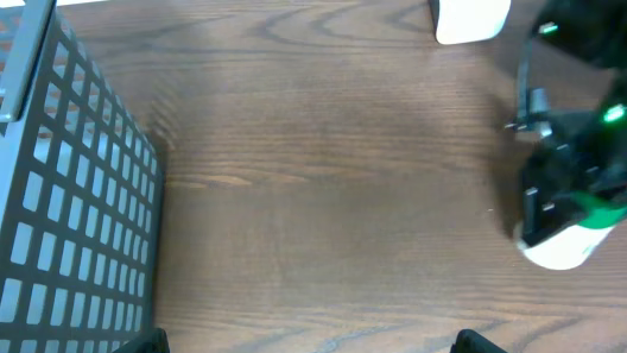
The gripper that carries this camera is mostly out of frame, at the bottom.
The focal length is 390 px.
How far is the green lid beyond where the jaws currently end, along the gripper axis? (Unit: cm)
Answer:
About 21.3 cm
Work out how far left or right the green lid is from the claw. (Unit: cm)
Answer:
24.7 cm to the right
